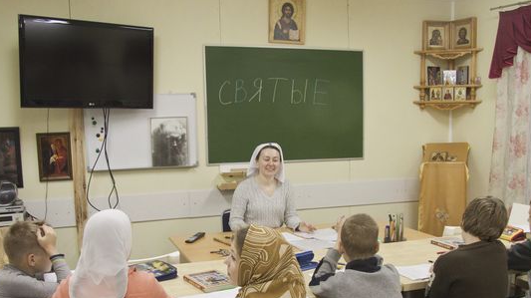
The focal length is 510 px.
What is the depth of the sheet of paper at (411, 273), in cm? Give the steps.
Opposite edges: (397, 270), (432, 266)
True span ~ 18.2 cm
Apparent span = sqrt((432 - 397)**2 + (270 - 266)**2) = 35 px
Distance = focal length * true span / apparent span = 510 * 18.2 / 35 = 265.2 cm
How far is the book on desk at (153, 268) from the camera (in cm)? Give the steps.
Opposite edges: (130, 265), (177, 276)
True span ~ 25.0 cm
Apparent span = sqrt((177 - 130)**2 + (276 - 265)**2) = 48 px
Distance = focal length * true span / apparent span = 510 * 25.0 / 48 = 265.6 cm
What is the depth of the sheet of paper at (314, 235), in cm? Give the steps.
Opposite edges: (295, 234), (337, 234)
True span ~ 29.6 cm
Apparent span = 337 - 295 = 42 px
Distance = focal length * true span / apparent span = 510 * 29.6 / 42 = 359.4 cm
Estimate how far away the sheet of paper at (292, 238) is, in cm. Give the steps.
Opposite edges: (282, 232), (301, 241)
True span ~ 14.2 cm
Apparent span = sqrt((301 - 282)**2 + (241 - 232)**2) = 21 px
Distance = focal length * true span / apparent span = 510 * 14.2 / 21 = 344.9 cm
